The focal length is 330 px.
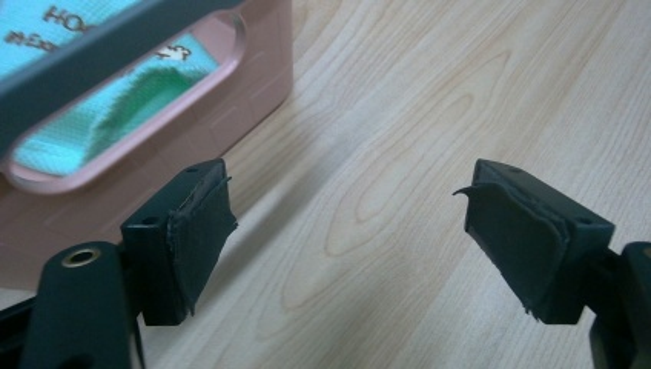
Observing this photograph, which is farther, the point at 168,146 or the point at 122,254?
the point at 168,146

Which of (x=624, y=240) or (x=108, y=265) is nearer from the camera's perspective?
(x=108, y=265)

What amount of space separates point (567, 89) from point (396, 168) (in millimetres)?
121

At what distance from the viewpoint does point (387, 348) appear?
0.137 meters

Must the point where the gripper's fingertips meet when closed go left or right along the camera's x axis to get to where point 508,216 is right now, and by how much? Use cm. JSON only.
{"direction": "right", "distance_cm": 3.7}

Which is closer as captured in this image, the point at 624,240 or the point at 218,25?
the point at 624,240

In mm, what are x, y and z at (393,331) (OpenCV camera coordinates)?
(29, 62, 140)

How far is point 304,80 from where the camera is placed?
8.05 inches

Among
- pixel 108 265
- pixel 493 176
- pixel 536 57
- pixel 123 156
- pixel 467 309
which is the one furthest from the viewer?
pixel 536 57

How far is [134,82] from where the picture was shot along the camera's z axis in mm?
169

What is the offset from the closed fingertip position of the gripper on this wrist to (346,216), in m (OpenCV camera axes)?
(0.000, 0.013, 0.052)

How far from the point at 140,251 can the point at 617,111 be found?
248 mm

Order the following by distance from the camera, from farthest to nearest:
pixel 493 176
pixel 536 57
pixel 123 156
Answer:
pixel 536 57
pixel 123 156
pixel 493 176

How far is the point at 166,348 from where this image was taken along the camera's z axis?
137 mm

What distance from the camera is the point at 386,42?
0.220 metres

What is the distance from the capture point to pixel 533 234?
75mm

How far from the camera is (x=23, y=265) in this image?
0.396 feet

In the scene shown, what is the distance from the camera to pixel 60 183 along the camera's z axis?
0.356ft

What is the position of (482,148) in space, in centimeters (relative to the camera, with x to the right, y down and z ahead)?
(8.6, -2.0, 18.1)

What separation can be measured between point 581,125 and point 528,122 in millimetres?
29

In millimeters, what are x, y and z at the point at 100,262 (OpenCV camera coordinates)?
(-46, 16, 67)

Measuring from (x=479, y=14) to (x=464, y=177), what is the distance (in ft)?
0.439

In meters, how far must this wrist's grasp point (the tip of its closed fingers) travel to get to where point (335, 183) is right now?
0.060

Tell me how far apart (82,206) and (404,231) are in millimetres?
134

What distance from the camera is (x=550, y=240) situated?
0.070 m

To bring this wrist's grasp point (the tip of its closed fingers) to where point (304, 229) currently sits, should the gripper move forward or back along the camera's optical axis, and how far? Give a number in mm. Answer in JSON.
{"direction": "forward", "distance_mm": 49}
